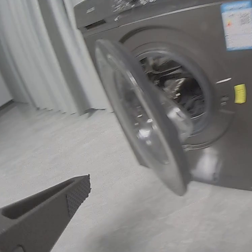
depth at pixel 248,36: 29 centimeters
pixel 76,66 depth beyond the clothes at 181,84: 75 centimeters
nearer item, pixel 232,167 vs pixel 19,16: pixel 232,167
